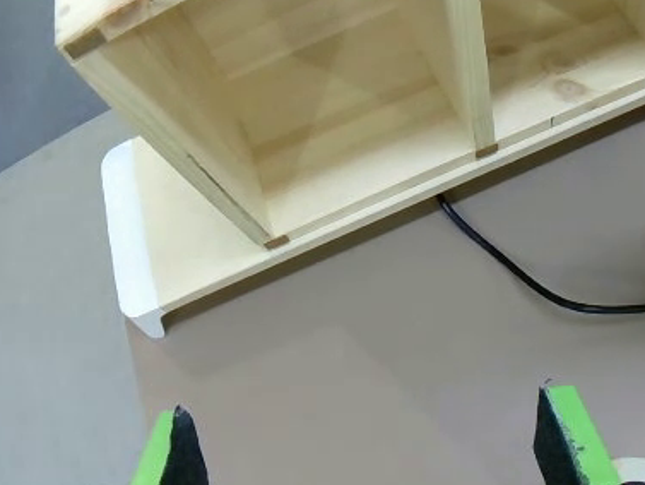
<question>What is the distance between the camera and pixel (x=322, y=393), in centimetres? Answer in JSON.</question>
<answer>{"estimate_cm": 52.1}</answer>
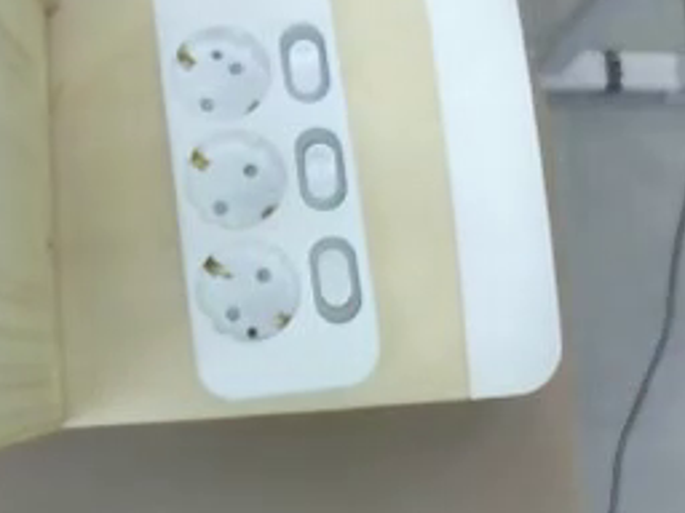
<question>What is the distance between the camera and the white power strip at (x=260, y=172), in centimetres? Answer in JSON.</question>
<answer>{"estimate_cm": 36.2}</answer>
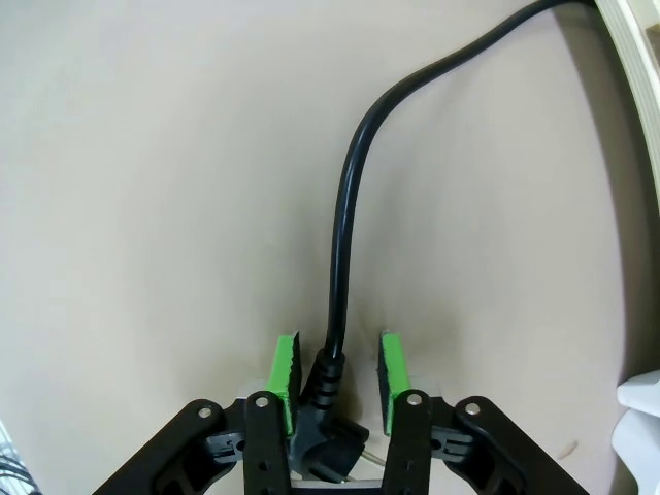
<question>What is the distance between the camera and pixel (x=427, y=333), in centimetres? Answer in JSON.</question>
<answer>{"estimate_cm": 16.6}</answer>
